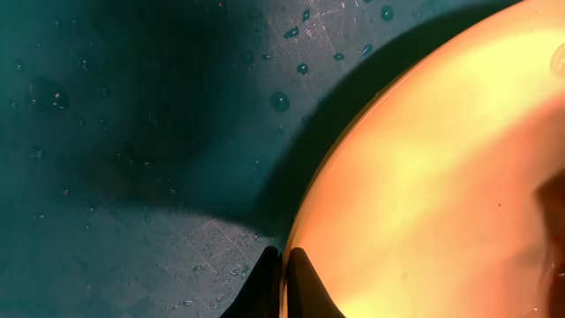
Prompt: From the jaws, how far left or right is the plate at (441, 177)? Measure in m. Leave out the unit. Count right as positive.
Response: 0.060

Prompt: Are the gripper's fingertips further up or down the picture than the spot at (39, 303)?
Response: up

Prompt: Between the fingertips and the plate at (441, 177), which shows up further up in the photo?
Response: the plate at (441, 177)

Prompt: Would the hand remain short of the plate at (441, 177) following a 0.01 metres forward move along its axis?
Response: yes

